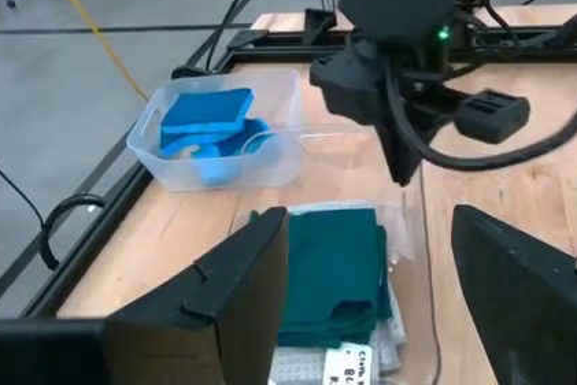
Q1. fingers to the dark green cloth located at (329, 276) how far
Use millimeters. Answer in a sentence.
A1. The dark green cloth located at (329, 276) is located 267 millimeters from the end effector's fingertips.

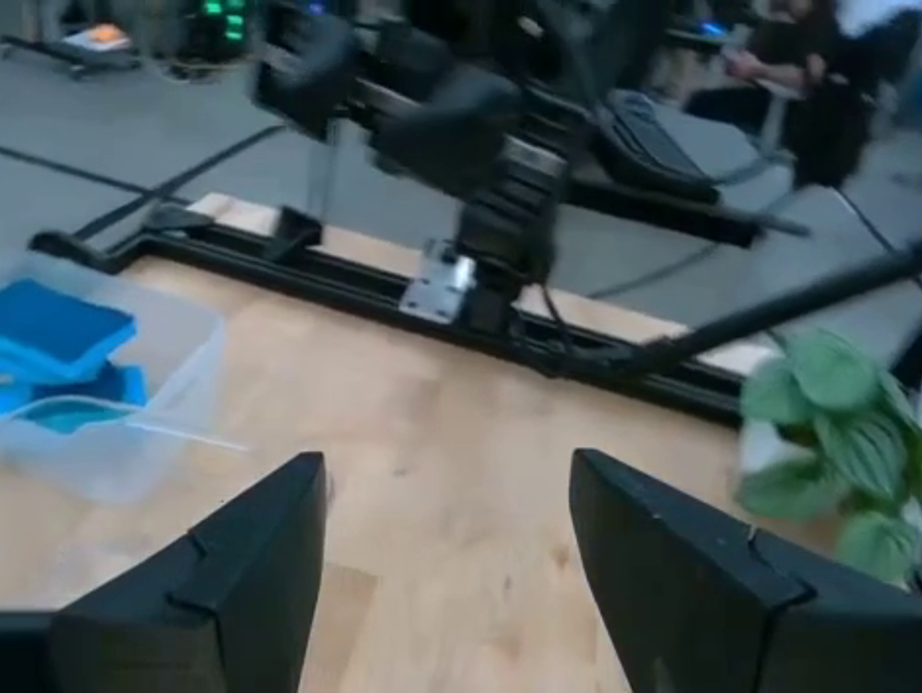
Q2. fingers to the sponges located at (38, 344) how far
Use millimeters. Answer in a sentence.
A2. The sponges located at (38, 344) is located 396 millimeters from the end effector's fingertips.

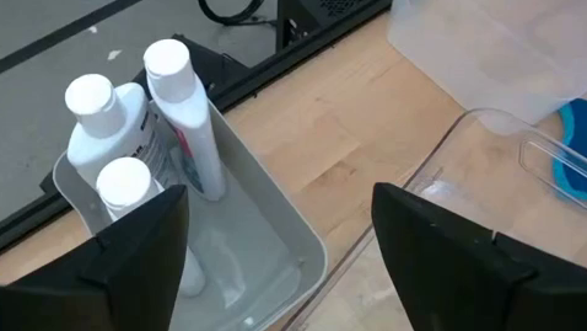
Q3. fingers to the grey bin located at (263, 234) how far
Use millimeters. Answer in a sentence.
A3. The grey bin located at (263, 234) is located 258 millimeters from the end effector's fingertips.

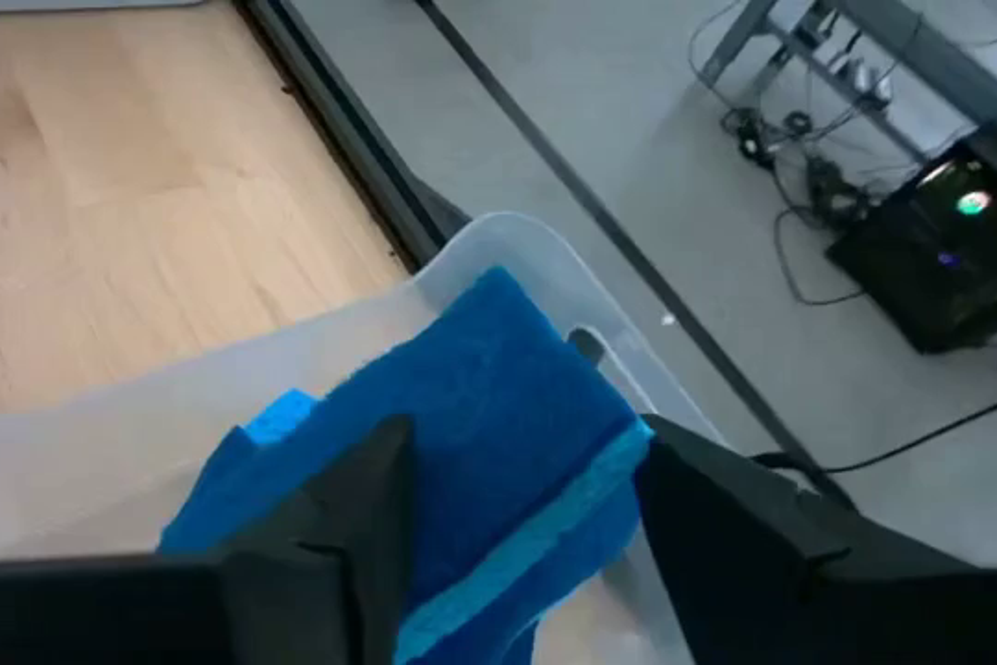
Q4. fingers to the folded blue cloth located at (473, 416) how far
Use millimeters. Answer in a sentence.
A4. The folded blue cloth located at (473, 416) is located 19 millimeters from the end effector's fingertips.

